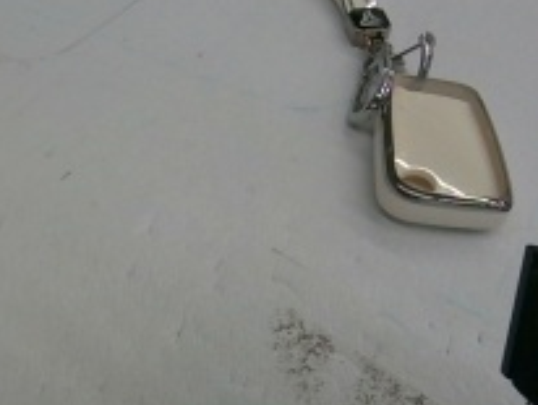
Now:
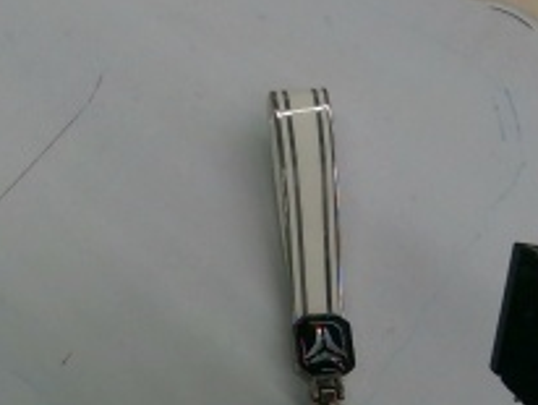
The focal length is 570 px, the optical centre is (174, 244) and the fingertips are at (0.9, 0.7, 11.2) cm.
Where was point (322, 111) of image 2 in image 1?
out of view
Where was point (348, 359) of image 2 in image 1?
[386, 23]
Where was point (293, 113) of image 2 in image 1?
out of view
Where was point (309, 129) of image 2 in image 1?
out of view
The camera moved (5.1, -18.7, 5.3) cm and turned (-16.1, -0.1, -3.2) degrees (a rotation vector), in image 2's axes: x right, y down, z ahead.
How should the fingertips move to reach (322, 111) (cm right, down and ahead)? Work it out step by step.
In image 1: out of view, so can't triangulate
Estimated depth ≈ 17.1 cm
Right of the camera = (x - centre x) · depth / focal length = (322 - 174) · 17.1 / 570 = 4.4 cm
Down from the camera = (y - centre y) · depth / focal length = (111 - 244) · 17.1 / 570 = -4.0 cm
From the fingertips = (right, down, depth) - fingertips = (4.4, -4.0, 17.1) - (0.9, 0.7, 11.2) = (3.5, -4.7, 5.9) cm
Between the fingers? no
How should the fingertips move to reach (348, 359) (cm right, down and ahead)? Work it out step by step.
In image 1: (386, 23)
Lens distortion: small
Corrected for the turn = (386, 23) rotated by (16.1, 0.1, 3.2) degrees = (442, -175)
Disparity in y = -175 - 359 = -534 px
Pixels from centre = -175 - 244 = -419 px
Depth = (focal length · move down - pixels from centre · move ahead) / disparity = (570 · (-18.7) - (-419) · 5.3) / (-534) = (-10659 - (-2220.7)) / (-534) = -8438.3 / (-534) = 15.8 cm
Right of the camera = (x - centre x) · depth / focal length = (348 - 174) · 15.8 / 570 = 4.8 cm
Down from the camera = (y - centre y) · depth / focal length = (359 - 244) · 15.8 / 570 = 3.2 cm
From the fingertips = (right, down, depth) - fingertips = (4.8, 3.2, 15.8) - (0.9, 0.7, 11.2) = (3.9, 2.5, 4.6) cm
Between the fingers? no
